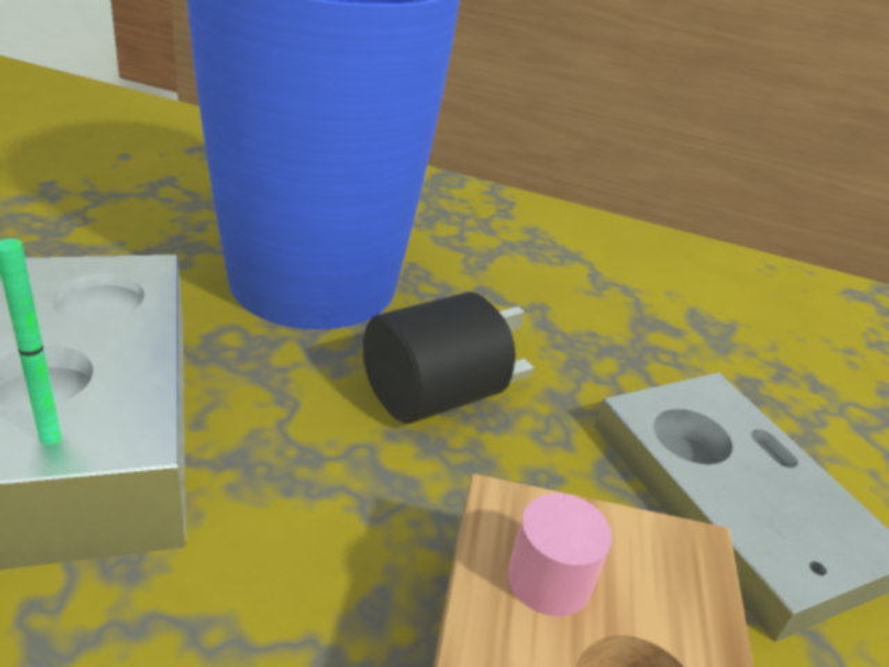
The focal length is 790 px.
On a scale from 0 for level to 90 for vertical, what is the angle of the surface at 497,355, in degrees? 63
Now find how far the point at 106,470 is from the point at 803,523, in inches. 8
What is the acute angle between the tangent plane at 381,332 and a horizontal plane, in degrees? 90
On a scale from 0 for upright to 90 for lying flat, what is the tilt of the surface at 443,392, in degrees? 4
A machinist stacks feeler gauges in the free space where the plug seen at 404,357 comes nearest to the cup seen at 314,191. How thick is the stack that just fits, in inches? 1
